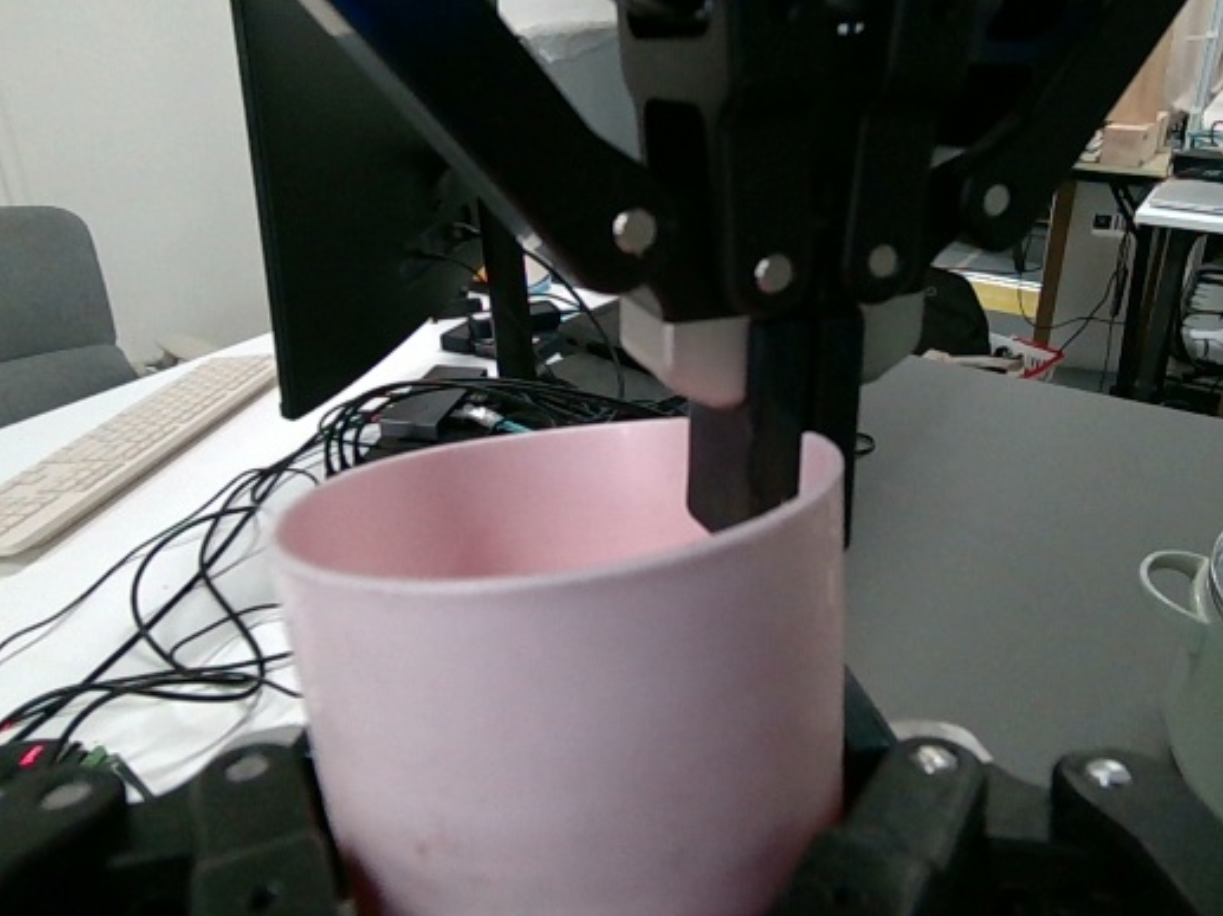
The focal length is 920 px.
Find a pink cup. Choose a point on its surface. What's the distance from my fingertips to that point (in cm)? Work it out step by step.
Where the fingertips would meet: pixel (615, 704), depth ≈ 16.4 cm
Pink cup: pixel (573, 694), depth ≈ 8.0 cm
Forward = object depth − fingertip depth = 8.0 − 16.4 = -8.4 cm
Right of the fingertips ≈ 0.2 cm
Down from the fingertips ≈ -3.3 cm
Total distance = √(forward² + right² + down²) = √((-8.4)² + 0.2² + (-3.3)²) = 9.0 cm
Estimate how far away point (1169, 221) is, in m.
1.940
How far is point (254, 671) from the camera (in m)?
0.670
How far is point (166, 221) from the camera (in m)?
2.266
